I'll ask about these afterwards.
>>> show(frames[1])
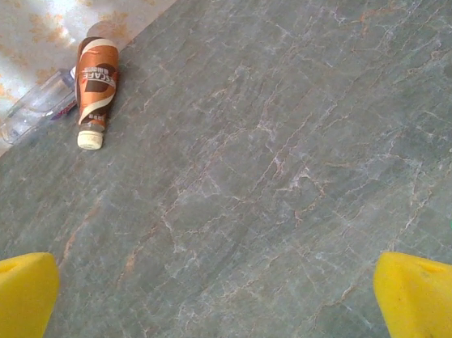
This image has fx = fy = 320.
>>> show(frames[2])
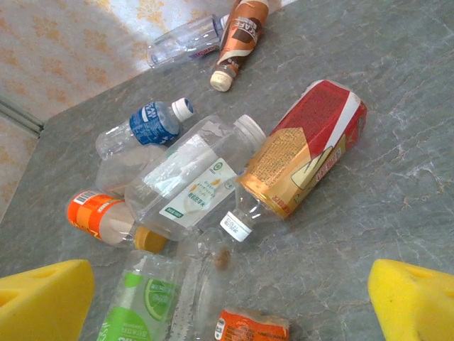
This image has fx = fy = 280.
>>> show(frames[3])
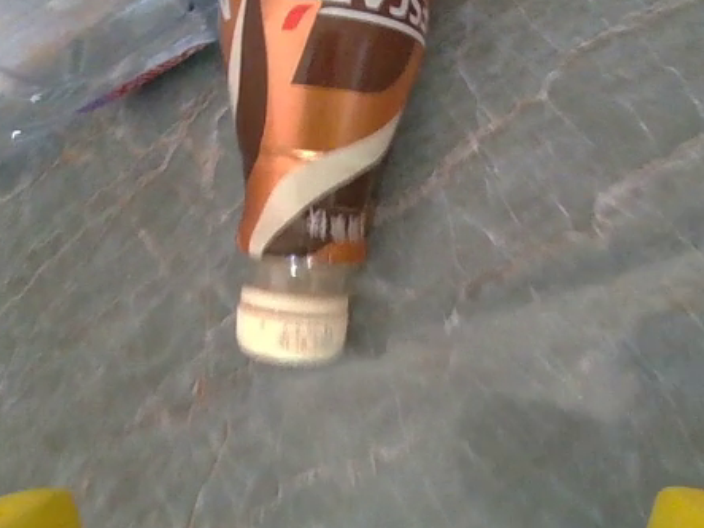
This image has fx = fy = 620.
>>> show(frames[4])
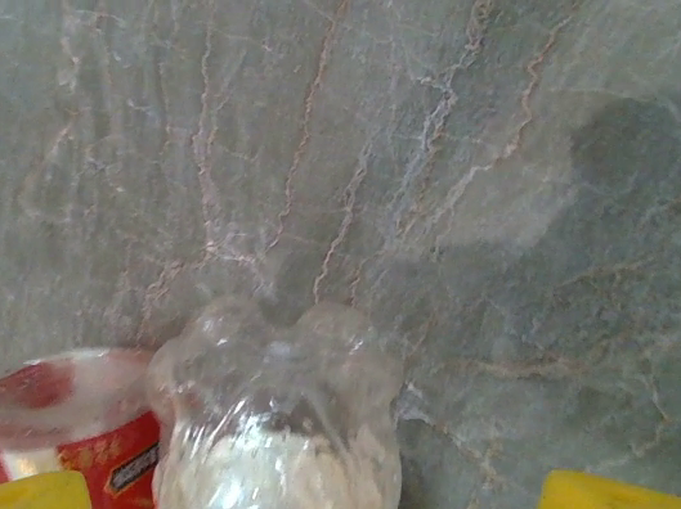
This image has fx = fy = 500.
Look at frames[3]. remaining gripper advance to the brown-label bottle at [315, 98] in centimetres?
About 9.2 cm along the axis.

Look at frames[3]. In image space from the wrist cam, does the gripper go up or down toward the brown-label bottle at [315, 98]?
Head up to aim at the brown-label bottle at [315, 98].

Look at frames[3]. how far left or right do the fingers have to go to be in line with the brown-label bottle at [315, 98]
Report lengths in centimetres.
Estimate: 1.2 cm to the left.

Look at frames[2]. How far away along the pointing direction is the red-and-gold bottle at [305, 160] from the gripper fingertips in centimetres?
That'd be 16.6 cm.

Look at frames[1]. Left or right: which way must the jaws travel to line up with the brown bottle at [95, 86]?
Should be left.

